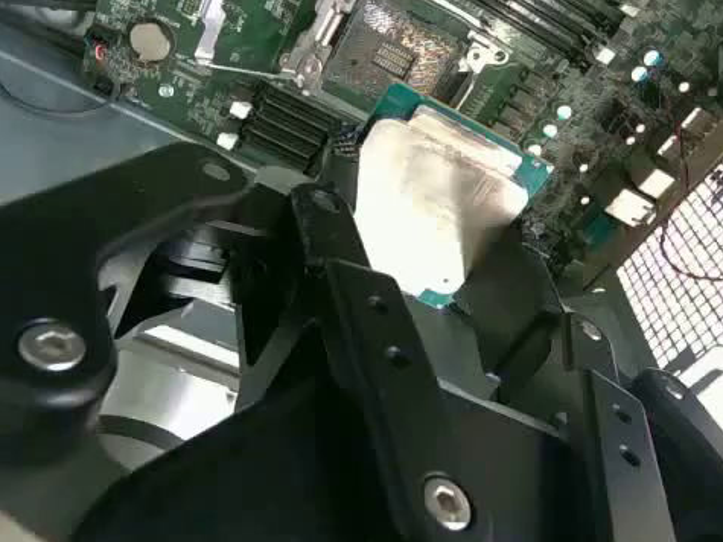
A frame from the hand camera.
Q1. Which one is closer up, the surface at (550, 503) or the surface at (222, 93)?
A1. The surface at (550, 503)

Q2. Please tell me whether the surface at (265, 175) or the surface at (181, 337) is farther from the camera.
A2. The surface at (181, 337)

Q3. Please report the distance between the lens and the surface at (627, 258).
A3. 332 mm

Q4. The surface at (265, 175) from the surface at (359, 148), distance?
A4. 27 mm

